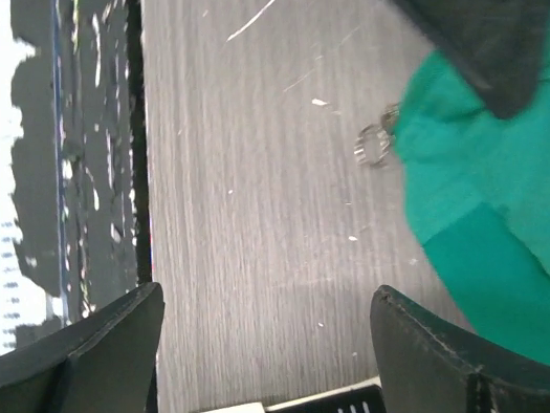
1. If the hand keeps moving straight where it points, how far until the fingertips are level with the small metal zipper slider seen at <377, 132>? Give it in cm. Answer in a sentence.
The axial distance from the jaws to the small metal zipper slider seen at <377, 132> is 11.6cm.
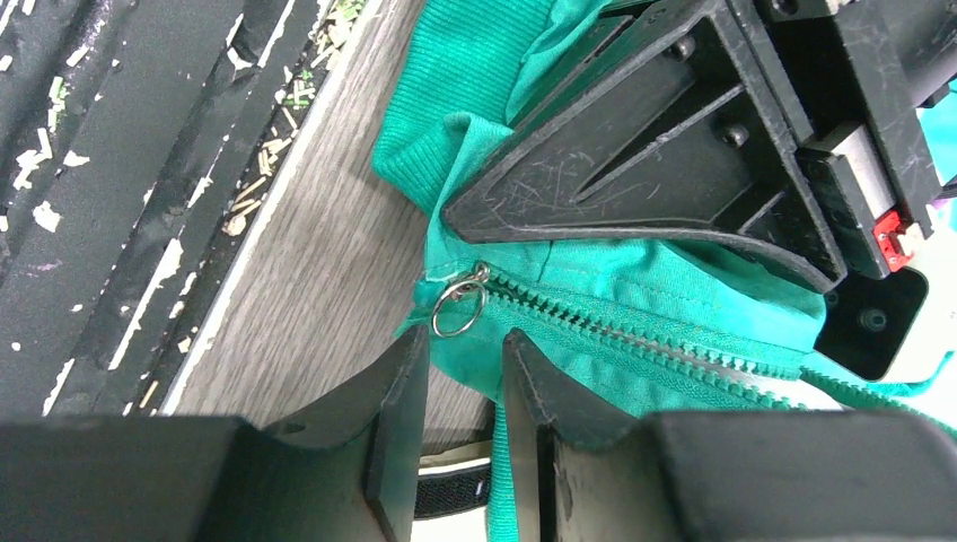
2. If the hand keeps moving straight where it points, how far until the fingertips are level with the metal zipper slider seen at <466, 285>? Give it in cm. Answer in a sentence.
The axial distance from the jaws to the metal zipper slider seen at <466, 285> is 1.2cm.
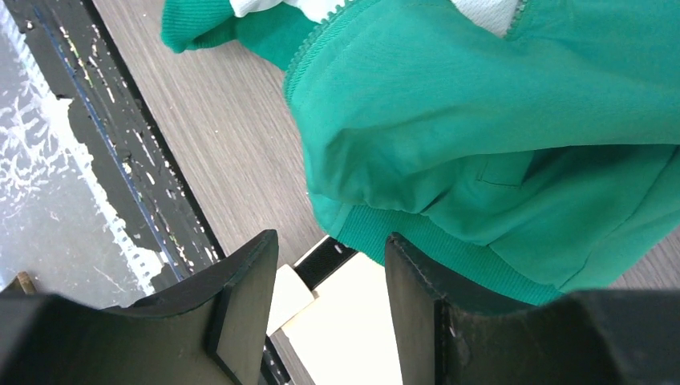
3. If the hand keeps moving straight where it points, how far until the fingertips are level with the zipper teeth seen at <291, 72>? Give it in cm. Answer in a sentence.
The axial distance from the jaws to the zipper teeth seen at <291, 72> is 4.6cm.
